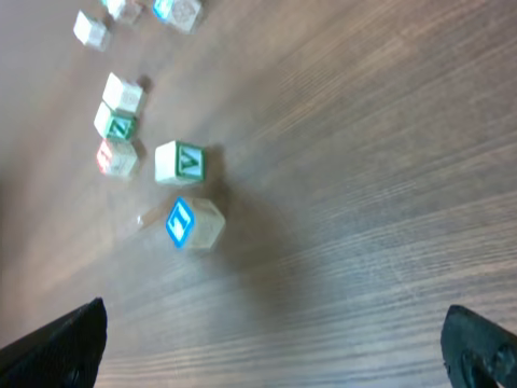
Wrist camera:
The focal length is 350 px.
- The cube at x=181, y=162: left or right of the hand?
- Left.
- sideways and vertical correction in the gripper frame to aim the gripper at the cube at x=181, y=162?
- Left 3.0 inches, down 0.9 inches.
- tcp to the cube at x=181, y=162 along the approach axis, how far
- 7.8 inches.
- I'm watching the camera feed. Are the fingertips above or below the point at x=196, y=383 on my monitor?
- Above.
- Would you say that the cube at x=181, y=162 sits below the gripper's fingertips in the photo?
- No.
